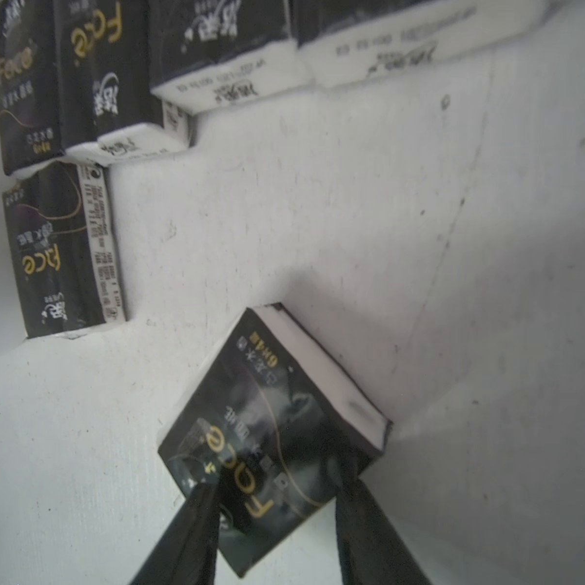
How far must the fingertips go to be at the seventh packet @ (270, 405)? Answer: around 3.0 centimetres
